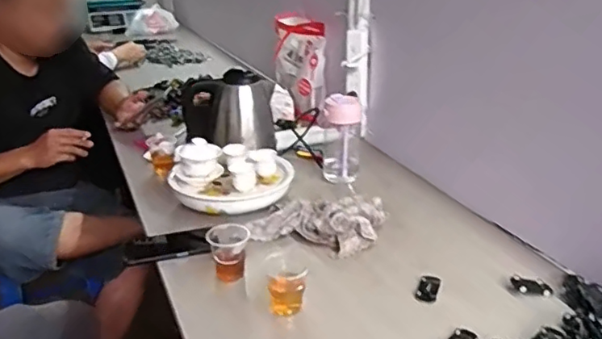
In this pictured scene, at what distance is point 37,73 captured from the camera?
57.26 inches

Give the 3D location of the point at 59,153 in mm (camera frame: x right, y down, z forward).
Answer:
(-584, -38, 1337)

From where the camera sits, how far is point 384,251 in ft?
3.105

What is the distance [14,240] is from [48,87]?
1.432ft

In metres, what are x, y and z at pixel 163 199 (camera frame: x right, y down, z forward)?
(-0.281, 0.062, 1.132)

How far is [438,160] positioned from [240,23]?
1.764m

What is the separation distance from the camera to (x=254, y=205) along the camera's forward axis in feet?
3.452

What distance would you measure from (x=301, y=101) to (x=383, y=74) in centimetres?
30.8

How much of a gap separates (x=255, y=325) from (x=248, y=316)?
0.022 meters

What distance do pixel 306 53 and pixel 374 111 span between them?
27.4 centimetres

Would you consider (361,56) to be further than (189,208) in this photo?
Yes

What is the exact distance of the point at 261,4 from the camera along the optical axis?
2709 millimetres

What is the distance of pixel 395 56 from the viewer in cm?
133.6

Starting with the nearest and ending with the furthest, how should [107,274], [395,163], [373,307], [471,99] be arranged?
[373,307] < [471,99] < [395,163] < [107,274]

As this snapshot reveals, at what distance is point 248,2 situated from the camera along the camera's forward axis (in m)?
2.733

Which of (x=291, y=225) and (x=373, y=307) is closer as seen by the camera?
(x=373, y=307)

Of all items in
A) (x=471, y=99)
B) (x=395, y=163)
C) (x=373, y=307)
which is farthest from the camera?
(x=395, y=163)

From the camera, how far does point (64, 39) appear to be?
1599 millimetres

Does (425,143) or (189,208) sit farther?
(425,143)

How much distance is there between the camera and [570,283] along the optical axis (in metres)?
0.828

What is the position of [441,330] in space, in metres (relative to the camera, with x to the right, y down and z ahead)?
(0.192, 0.221, 0.760)

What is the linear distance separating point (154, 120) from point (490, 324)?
3.585 feet

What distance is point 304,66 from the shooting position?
4.997 ft
